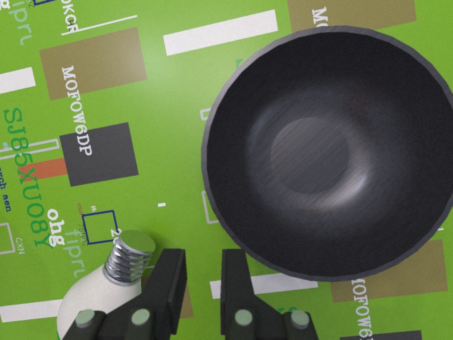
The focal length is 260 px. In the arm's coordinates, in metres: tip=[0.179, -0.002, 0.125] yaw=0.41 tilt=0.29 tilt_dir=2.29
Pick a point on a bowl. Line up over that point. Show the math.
Bowl: pixel (331, 153)
Spot straight below the gripper: (226, 210)
Gap right in the image ≈ 0.072 m
Gap up in the image ≈ 0.042 m
Image right, in the arm's axes = (cos(yaw), sin(yaw)) = (cos(0.41), sin(0.41)) = (0.917, 0.399)
Image up, in the arm's axes = (-sin(yaw), cos(yaw)) = (-0.399, 0.917)
Move = gap right × image right + gap up × image up = 0.072 × (0.917, 0.399) + 0.042 × (-0.399, 0.917) = (0.049, 0.067) m
Target = tip + move = (0.179, -0.002) + (0.049, 0.067) = (0.228, 0.065) m
Length of the move = √(0.049² + 0.067²) = 0.083 m
Lined up already (within 0.02 m)? 0.083 ≥ 0.02, so no
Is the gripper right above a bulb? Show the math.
Bulb: pixel (109, 279)
Spot straight below the gripper: (226, 210)
Gap right in the image ≈ -0.070 m
Gap up in the image ≈ -0.037 m
Image right, in the arm's axes = (cos(yaw), sin(yaw)) = (cos(0.41), sin(0.41)) = (0.917, 0.399)
Image up, in the arm's axes = (-sin(yaw), cos(yaw)) = (-0.399, 0.917)
Move = gap right × image right + gap up × image up = -0.070 × (0.917, 0.399) + (-0.037) × (-0.399, 0.917) = (-0.049, -0.062) m
Target = tip + move = (0.179, -0.002) + (-0.049, -0.062) = (0.130, -0.064) m
Length of the move = √((-0.049)² + (-0.062)²) = 0.079 m
Lined up (within 0.02 m)? 0.079 ≥ 0.02, so no
